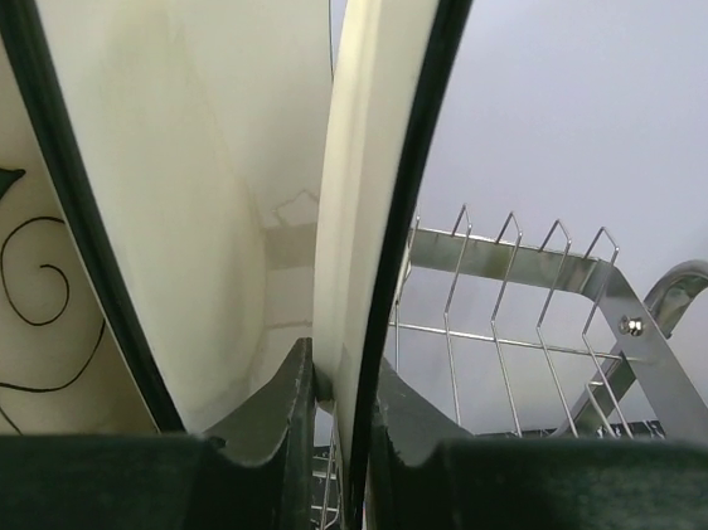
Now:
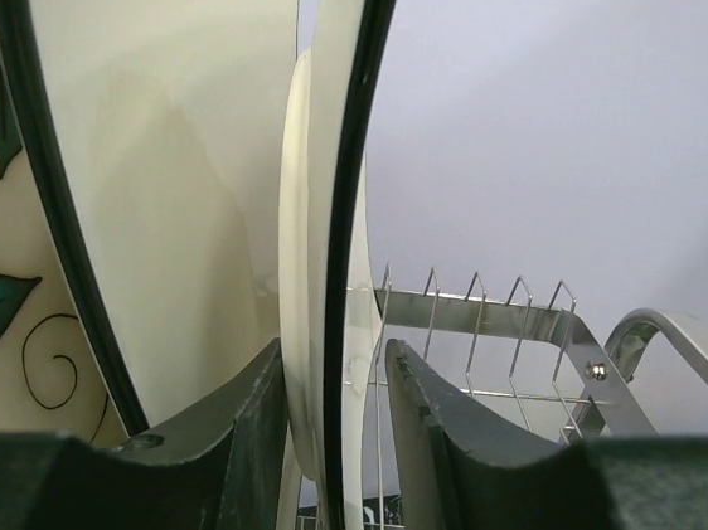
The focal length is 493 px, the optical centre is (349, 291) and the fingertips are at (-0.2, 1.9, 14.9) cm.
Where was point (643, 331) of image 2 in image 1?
[691, 285]
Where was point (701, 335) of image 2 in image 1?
out of view
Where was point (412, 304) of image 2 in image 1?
[437, 244]
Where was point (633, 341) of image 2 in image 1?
[678, 295]
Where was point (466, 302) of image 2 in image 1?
[497, 246]
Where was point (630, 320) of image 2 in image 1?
[678, 272]
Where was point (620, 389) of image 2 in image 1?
[657, 345]
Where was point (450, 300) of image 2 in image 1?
[480, 242]
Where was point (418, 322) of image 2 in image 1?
[444, 265]
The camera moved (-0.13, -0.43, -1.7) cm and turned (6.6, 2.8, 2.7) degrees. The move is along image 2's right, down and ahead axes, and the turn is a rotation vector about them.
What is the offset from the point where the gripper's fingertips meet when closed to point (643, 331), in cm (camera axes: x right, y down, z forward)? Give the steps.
Same point in image 1: (691, 285)
Lens distortion: small, but the parallax is too slight for a reliable depth
Depth ≈ 28.6 cm
Right of the camera ≈ 17.2 cm
Down from the camera ≈ 2.4 cm
From the fingertips = (right, down, depth) - fingertips = (17.2, 2.4, 28.6) - (-0.2, 1.9, 14.9) = (17.4, 0.5, 13.7) cm
Between the fingers? no
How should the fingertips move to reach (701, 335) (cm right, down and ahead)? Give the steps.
Same point in image 1: out of view, so can't triangulate
Depth ≈ 23.9 cm
Right of the camera ≈ 17.3 cm
Down from the camera ≈ 2.2 cm
From the fingertips = (right, down, depth) - fingertips = (17.3, 2.2, 23.9) - (-0.2, 1.9, 14.9) = (17.5, 0.3, 9.0) cm
Between the fingers? no
